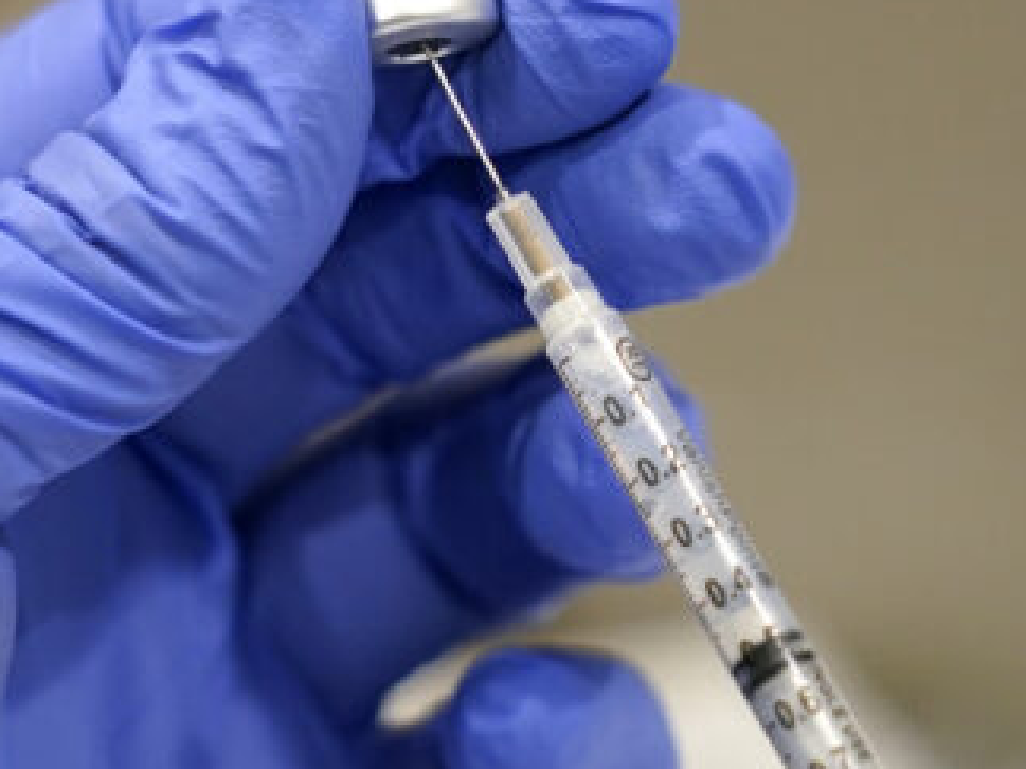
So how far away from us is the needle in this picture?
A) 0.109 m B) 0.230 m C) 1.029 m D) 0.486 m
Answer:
B) 0.230 m
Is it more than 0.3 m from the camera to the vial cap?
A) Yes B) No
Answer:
B) No
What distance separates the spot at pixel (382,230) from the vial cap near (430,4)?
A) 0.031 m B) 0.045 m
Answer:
A) 0.031 m
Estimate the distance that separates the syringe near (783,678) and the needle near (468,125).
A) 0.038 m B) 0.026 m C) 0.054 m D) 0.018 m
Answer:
C) 0.054 m
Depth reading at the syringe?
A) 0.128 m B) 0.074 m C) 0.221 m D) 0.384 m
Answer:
C) 0.221 m
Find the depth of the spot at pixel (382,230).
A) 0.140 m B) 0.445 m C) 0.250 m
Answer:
C) 0.250 m
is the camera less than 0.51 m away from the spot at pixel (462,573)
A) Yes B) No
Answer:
A) Yes
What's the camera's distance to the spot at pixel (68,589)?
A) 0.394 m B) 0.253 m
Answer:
B) 0.253 m
